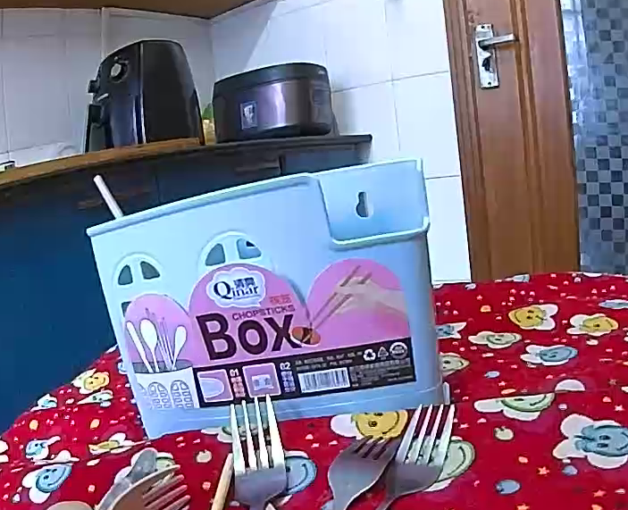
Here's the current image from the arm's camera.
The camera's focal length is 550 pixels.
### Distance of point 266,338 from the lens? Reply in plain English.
28.3cm from the camera.

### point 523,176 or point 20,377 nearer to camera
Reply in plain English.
Point 20,377 is nearer.

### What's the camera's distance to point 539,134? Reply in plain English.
It's roughly 130.7cm from the lens.

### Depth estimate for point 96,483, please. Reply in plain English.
I'd estimate 26.4cm.

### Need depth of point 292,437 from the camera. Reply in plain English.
Around 26.9cm.

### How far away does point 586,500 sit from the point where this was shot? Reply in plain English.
It's about 16.6cm away.

